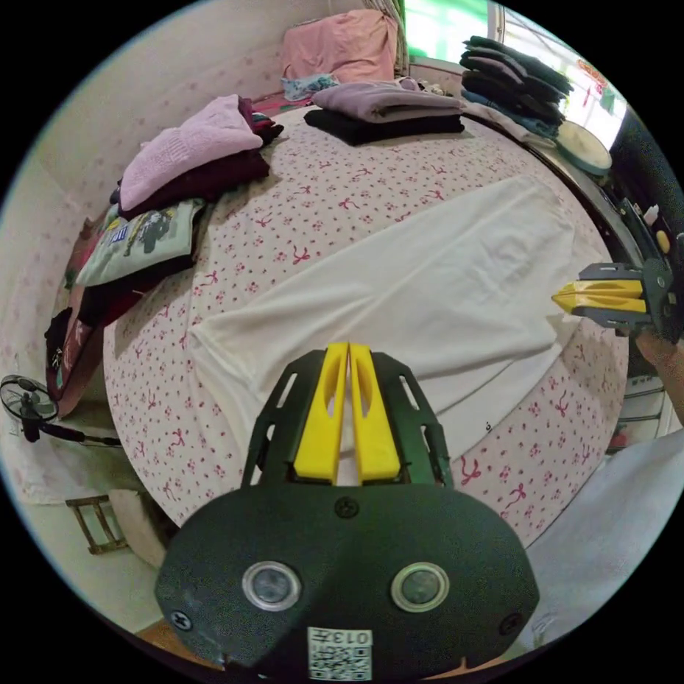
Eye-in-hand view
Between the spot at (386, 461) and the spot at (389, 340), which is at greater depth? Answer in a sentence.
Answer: The spot at (389, 340) is further away.
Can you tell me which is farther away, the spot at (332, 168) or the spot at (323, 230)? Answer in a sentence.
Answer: The spot at (332, 168) is the farther one.
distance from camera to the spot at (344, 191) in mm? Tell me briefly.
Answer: 274 millimeters.
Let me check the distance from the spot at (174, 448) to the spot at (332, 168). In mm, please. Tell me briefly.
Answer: Close to 510 millimeters.
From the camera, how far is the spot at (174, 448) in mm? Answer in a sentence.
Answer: I'd estimate 203 millimeters.
